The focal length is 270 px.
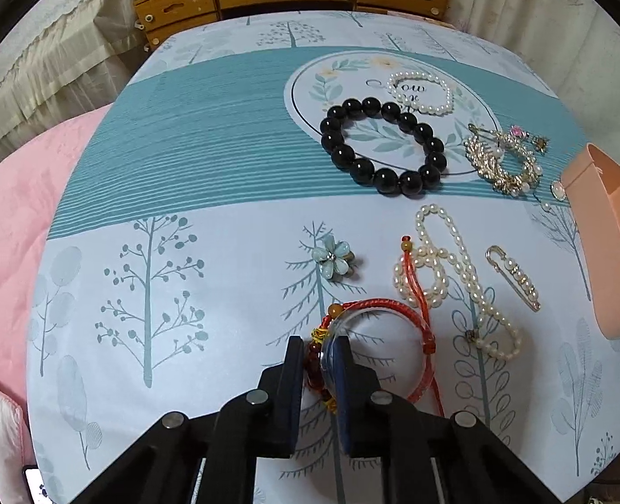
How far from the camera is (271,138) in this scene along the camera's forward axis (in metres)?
0.184

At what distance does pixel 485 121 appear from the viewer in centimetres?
20.0

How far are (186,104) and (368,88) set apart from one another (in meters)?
0.168

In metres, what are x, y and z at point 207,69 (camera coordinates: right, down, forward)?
(-0.115, -0.209, 0.243)

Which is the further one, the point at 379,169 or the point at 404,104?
the point at 404,104

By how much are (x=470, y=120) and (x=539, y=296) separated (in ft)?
0.539

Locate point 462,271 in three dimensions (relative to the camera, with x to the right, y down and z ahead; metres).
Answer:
(0.087, 0.010, 0.139)

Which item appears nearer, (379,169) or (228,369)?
(228,369)

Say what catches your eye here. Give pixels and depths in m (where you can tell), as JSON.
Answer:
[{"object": "pearl strand", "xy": [467, 270]}, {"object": "flower clip", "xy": [331, 254], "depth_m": 0.137}, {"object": "pin", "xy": [515, 278], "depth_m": 0.137}, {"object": "red bracelet", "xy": [382, 327]}]

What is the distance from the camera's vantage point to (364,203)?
6.25 inches

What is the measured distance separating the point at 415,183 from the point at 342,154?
4.7 centimetres

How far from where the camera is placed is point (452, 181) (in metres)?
0.166

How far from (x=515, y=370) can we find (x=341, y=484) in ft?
0.383

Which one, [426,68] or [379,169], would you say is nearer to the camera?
[379,169]

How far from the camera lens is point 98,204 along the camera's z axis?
0.171m

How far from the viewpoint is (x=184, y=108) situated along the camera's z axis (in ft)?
0.691

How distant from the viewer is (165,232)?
0.511ft

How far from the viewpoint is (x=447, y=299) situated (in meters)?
0.134
